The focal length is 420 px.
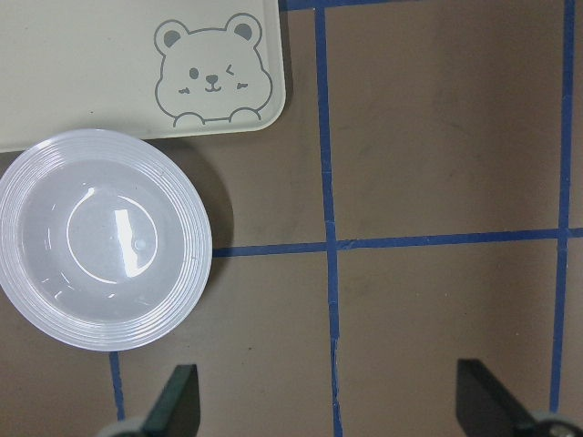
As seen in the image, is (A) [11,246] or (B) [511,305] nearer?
(A) [11,246]

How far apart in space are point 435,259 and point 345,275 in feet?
0.310

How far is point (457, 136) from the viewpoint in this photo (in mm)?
417

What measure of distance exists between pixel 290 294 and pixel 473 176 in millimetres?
223

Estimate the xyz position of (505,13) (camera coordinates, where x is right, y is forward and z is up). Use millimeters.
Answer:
(199, 395, 193)

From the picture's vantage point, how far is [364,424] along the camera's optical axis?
0.477 meters

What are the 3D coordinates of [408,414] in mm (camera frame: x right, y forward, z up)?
(129, 473, -219)

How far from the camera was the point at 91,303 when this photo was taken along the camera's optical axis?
0.441 m

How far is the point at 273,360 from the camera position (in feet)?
1.528

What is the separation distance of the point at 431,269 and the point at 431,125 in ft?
0.482

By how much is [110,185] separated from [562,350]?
0.506 m

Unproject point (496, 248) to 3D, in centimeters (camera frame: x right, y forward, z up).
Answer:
(20.8, 43.6, -3.1)

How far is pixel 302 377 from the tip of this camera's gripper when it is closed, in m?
0.330

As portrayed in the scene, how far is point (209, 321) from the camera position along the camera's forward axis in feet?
1.509

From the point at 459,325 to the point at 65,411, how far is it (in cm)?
45.4

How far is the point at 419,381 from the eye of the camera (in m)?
0.465

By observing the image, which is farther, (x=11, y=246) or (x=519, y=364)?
(x=519, y=364)

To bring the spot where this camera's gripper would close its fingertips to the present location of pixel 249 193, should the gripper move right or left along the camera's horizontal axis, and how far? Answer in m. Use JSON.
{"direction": "left", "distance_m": 0.057}

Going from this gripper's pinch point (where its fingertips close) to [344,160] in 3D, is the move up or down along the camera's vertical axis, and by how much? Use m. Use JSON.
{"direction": "up", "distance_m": 0.116}

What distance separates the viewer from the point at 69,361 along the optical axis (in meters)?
0.474

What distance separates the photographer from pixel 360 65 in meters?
0.408

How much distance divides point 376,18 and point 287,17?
8.4 centimetres

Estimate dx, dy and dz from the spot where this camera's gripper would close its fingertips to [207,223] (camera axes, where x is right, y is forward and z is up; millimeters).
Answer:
(-95, 248, 53)

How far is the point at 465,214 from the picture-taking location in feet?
1.412

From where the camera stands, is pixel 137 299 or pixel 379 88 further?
pixel 137 299
